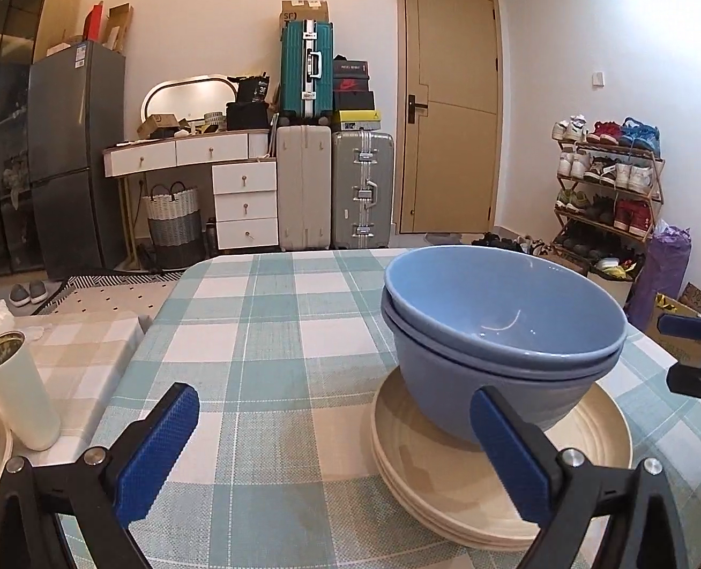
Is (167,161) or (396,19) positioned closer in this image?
(167,161)

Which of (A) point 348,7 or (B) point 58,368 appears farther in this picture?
(A) point 348,7

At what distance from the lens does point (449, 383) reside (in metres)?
0.175

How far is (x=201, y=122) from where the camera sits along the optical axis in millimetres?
1961

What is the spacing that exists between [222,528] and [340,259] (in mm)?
585

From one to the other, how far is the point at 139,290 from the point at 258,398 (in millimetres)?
1900

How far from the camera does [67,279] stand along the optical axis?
1688mm

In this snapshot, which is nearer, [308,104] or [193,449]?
[193,449]

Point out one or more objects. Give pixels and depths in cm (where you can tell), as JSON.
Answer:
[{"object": "checked table", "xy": [262, 357], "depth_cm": 36.8}, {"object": "pale tumbler", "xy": [15, 389]}]

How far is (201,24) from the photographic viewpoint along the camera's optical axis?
1.724 m

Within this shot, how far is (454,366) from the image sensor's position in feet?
0.539

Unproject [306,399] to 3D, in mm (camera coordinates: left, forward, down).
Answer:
(43, 307, 114)

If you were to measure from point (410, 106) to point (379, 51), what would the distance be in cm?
57.7

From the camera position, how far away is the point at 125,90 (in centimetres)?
177.6

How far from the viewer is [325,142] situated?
191.9 cm

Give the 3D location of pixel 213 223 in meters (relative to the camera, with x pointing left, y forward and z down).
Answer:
(0.947, 2.102, -0.428)

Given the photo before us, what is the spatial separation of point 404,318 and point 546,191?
2.978 meters

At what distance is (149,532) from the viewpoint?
152 millimetres
